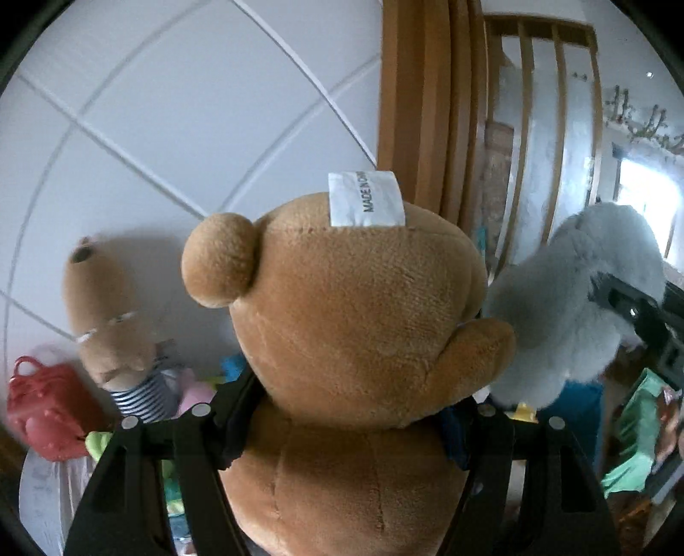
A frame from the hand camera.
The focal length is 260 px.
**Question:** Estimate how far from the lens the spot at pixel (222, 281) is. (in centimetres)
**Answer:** 6.4 centimetres

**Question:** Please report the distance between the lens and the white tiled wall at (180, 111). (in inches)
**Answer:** 14.4 inches

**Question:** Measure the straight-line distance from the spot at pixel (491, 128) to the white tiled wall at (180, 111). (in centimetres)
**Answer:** 112.3 centimetres

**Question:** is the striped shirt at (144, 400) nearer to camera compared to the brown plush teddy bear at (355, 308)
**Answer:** nope

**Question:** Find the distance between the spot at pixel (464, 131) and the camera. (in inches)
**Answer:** 26.7 inches

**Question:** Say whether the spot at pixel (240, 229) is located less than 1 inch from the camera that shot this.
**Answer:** nope

